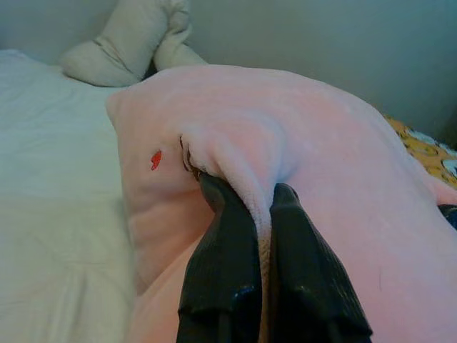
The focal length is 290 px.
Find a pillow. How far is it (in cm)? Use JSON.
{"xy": [115, 60], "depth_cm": 89.3}
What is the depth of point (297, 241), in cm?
6.7
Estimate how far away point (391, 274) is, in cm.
10.1
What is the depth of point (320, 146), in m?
0.148
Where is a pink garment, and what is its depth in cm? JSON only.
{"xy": [255, 128], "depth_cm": 11.0}
